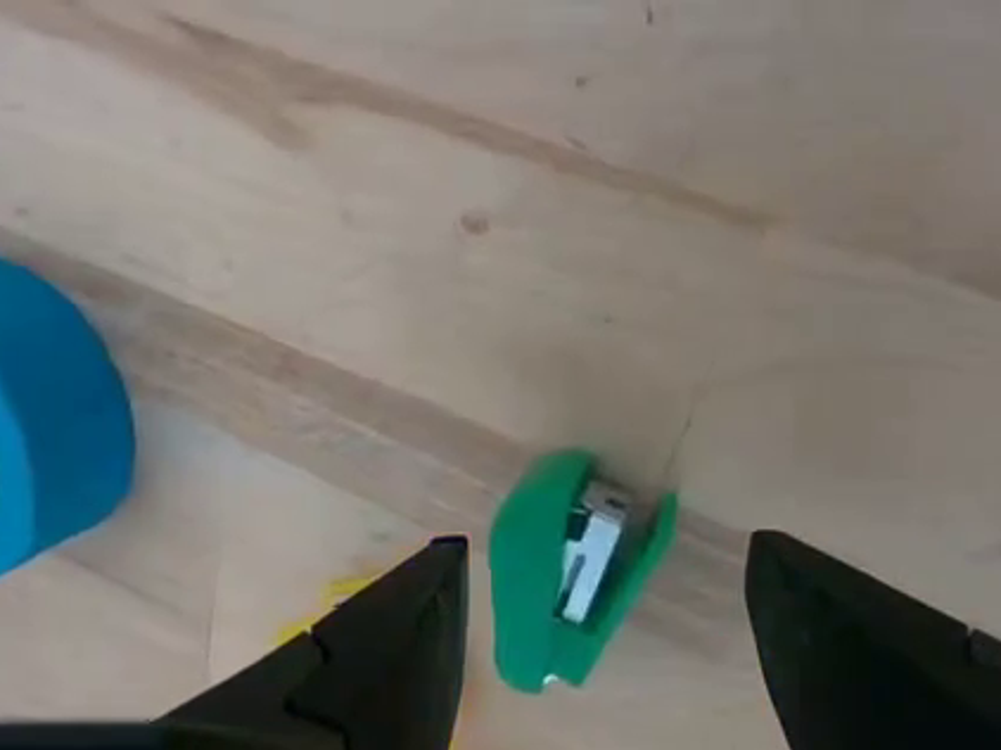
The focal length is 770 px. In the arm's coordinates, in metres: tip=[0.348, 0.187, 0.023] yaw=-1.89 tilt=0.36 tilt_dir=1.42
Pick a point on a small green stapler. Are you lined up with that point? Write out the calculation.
Small green stapler: at (577, 570)
Where the gripper would land: (624, 527)
Gap right in the image ≈ -0.006 m
Gap up in the image ≈ -0.006 m
Image right, in the arm's axes = (cos(yaw), sin(yaw)) = (cos(-1.89), sin(-1.89)) = (-0.314, -0.949)
Image up, in the arm's axes = (-sin(yaw), cos(yaw)) = (0.949, -0.314)
Move = gap right · image right + gap up · image up = -0.006 · (-0.314, -0.949) + (-0.006) · (0.949, -0.314) = (-0.004, 0.008) m
New position = tip + move = (0.348, 0.187) + (-0.004, 0.008) = (0.344, 0.195) m
Length of the move = √((-0.004)² + 0.008²) = 0.009 m
Lined up (within 0.02 m)? 0.009 < 0.02, so yes
